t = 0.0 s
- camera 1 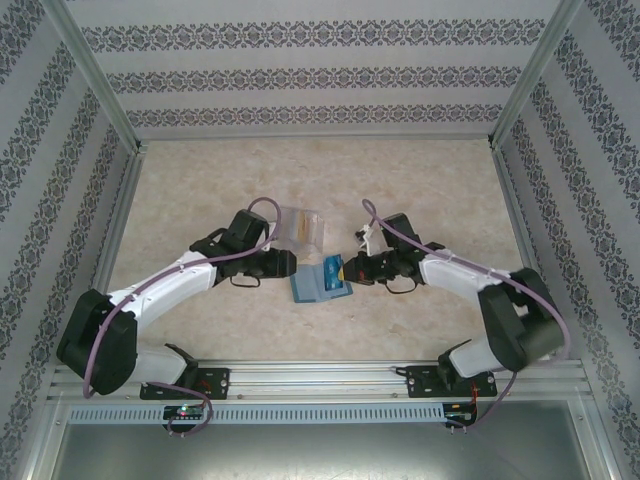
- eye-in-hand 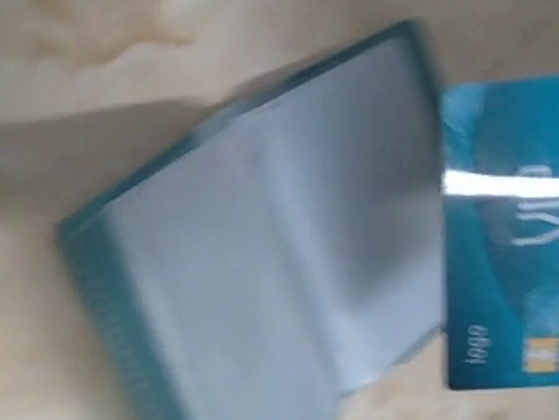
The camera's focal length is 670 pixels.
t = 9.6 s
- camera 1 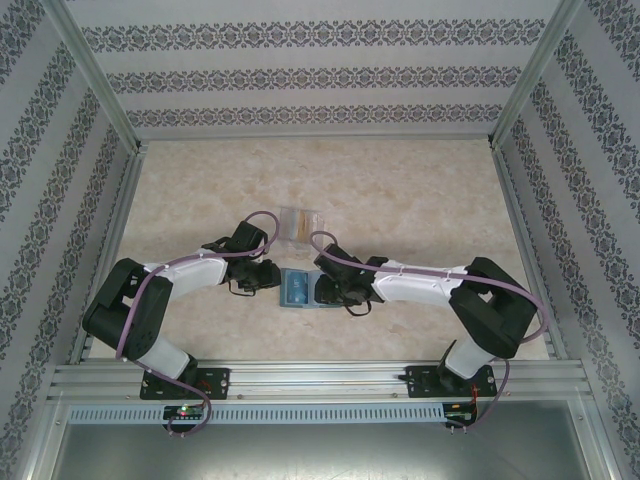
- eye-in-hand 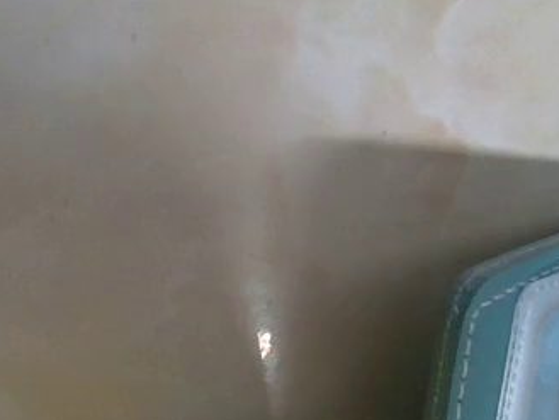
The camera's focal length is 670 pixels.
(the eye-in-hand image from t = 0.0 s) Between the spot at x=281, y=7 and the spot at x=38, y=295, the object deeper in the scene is the spot at x=281, y=7.
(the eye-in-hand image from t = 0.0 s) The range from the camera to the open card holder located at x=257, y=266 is 189 mm.
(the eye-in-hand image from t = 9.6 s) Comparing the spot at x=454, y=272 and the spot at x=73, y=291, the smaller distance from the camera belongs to the spot at x=73, y=291.
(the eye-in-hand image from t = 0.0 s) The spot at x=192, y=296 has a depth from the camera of 161 mm.
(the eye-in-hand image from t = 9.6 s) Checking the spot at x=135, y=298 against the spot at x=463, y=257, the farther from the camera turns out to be the spot at x=463, y=257.
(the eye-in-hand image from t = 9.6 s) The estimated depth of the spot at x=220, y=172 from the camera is 84 mm.
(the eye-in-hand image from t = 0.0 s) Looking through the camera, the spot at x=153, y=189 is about 154 mm away.
